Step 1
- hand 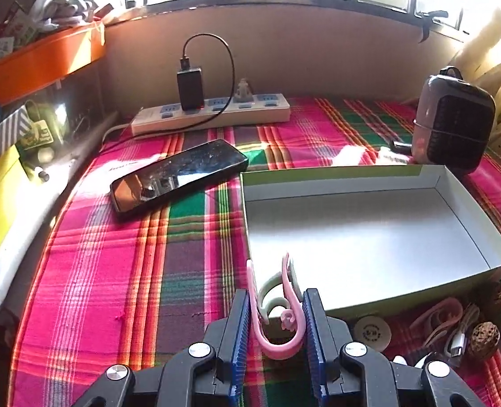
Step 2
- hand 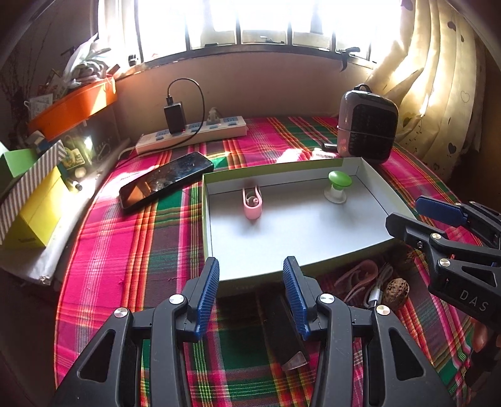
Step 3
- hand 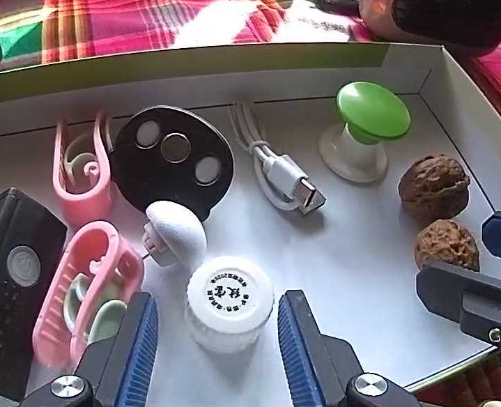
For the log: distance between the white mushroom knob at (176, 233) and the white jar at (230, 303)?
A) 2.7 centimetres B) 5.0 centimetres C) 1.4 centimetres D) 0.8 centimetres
A
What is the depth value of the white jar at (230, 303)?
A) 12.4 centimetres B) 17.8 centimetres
A
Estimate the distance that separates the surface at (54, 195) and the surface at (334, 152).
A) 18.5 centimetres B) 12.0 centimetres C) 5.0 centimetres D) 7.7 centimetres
B
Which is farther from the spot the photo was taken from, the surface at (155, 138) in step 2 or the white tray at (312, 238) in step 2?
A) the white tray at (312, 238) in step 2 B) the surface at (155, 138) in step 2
B
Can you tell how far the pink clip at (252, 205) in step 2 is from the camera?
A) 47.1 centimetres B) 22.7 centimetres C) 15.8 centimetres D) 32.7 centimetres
B
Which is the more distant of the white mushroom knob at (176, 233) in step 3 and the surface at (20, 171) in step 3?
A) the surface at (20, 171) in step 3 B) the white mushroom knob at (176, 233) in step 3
A
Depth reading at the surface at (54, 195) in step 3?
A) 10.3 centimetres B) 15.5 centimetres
B
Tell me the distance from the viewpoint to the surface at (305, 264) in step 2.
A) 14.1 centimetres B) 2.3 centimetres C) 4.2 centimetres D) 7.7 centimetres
A
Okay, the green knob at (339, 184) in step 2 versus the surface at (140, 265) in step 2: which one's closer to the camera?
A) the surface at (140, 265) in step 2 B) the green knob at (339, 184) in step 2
A
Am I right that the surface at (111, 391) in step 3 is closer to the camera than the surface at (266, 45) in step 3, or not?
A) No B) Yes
B
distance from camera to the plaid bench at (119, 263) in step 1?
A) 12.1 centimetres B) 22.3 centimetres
B
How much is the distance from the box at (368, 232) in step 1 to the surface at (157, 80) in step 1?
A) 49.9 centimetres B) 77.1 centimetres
A
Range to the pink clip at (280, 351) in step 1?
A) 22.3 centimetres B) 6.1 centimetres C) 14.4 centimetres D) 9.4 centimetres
D
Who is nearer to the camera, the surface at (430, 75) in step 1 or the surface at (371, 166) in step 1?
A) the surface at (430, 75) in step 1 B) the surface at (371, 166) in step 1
B
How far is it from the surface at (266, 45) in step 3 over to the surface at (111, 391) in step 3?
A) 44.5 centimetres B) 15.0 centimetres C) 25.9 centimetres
B
